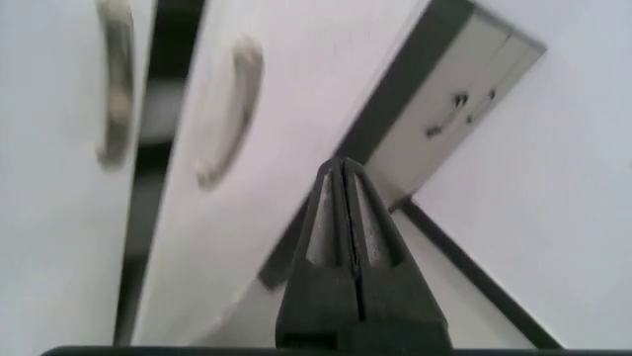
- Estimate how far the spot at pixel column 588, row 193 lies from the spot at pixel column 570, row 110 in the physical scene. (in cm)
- I get 24.4 cm.
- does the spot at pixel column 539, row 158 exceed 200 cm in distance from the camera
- Nope
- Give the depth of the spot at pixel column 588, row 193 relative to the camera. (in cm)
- Depth: 90.2 cm.
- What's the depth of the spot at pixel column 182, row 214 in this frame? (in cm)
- Maybe 25.7 cm.
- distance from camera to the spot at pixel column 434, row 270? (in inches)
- Maybe 47.3 in.
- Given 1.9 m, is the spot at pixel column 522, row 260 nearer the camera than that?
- Yep
